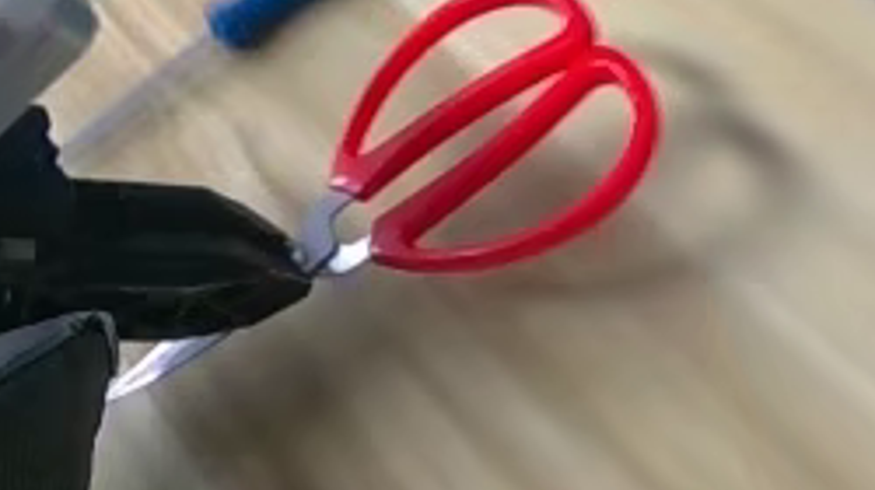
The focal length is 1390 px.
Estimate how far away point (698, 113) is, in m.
0.39
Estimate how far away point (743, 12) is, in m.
0.41
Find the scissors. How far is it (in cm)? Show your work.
Position in the image: (572, 61)
Edge pixels: (337, 275), (599, 43)
Apparent size = √((599 − 337)² + (275 − 43)²) = 350 px
Actual size ≈ 9.3 cm
Distance = focal length × actual size ÷ apparent size = 1390 × 9.3 ÷ 350 = 36.9 cm
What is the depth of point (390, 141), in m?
0.37
